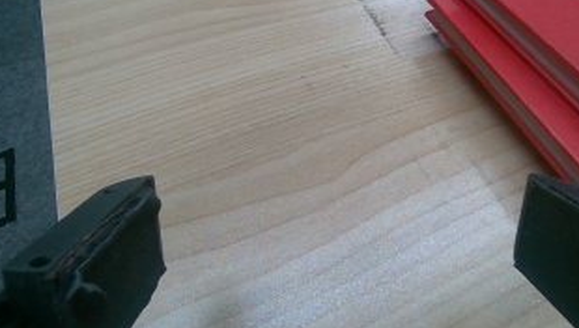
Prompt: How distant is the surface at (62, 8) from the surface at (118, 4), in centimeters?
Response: 2.9

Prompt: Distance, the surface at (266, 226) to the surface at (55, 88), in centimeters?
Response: 11.7

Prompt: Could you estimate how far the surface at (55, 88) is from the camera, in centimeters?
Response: 18.0

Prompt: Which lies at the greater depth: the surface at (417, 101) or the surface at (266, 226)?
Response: surface at (417, 101)

